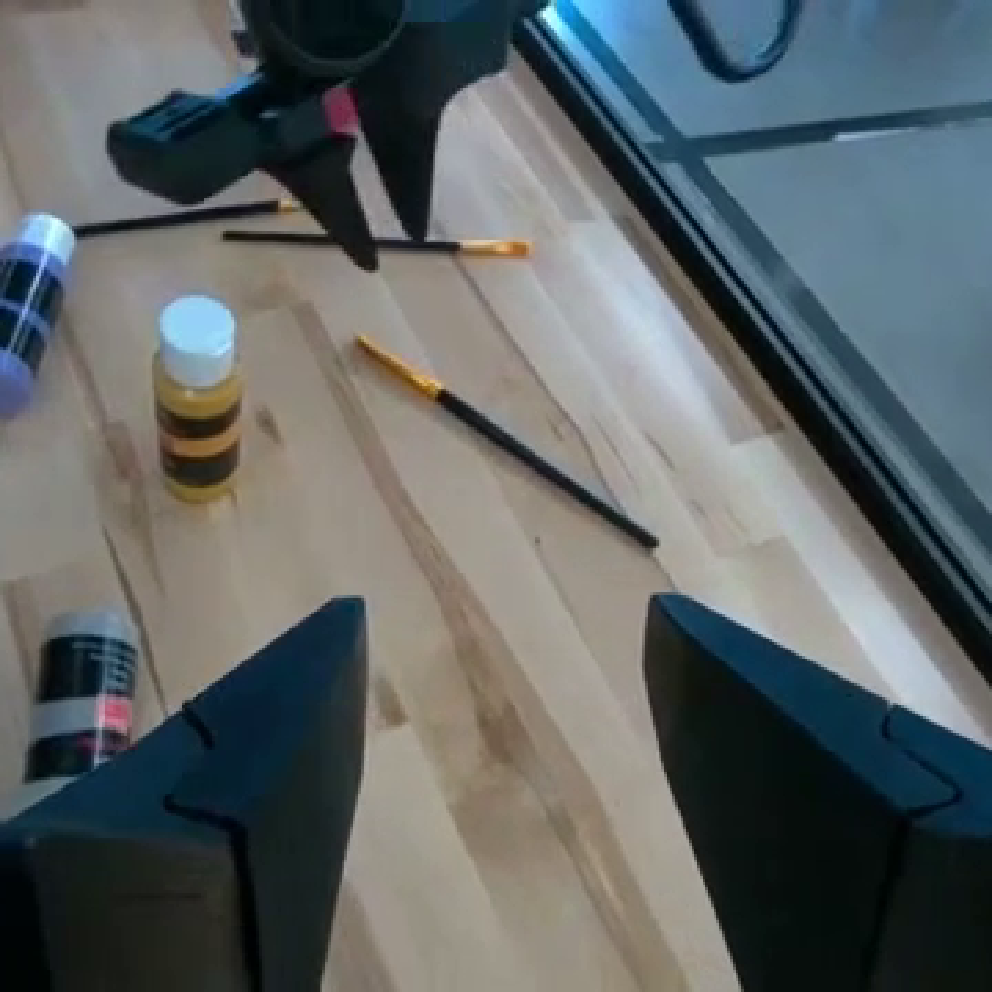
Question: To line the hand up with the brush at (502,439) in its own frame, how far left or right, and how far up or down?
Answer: 18 mm right, then 77 mm down

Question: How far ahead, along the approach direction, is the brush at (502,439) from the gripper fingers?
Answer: approx. 325 mm

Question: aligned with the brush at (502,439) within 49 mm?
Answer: no

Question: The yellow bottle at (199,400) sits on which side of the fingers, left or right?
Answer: left

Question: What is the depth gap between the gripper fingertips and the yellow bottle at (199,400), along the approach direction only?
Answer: approx. 230 mm

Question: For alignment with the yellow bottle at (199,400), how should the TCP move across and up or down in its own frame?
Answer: 102 mm left, then 32 mm down

